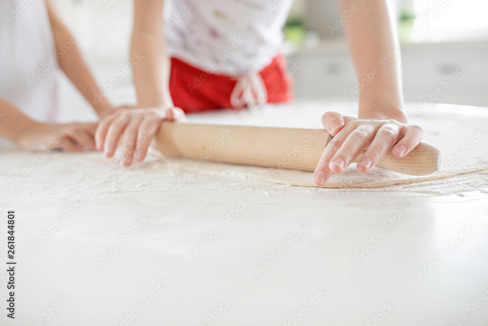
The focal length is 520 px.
In this picture, how far from the camera is the wooden rolling pin seen at (274, 147)?
A) 14.7 cm B) 52.8 cm C) 27.8 cm
B
What's nearer the camera in this picture, the red shorts seen at (222, 86) or pixel (50, 276)?
A) the red shorts seen at (222, 86) B) pixel (50, 276)
B
What is the distance between the camera and pixel (144, 42)?
A) 109.7 cm B) 74.7 cm C) 236.5 cm D) 161.0 cm
B
Give me the depth of pixel (83, 228).
A) 21.9 cm B) 142.3 cm C) 40.8 cm D) 76.2 cm
C
What distance separates pixel (213, 260) from the camera?
A) 78.6 cm B) 37.6 cm C) 343.6 cm D) 164.4 cm
B
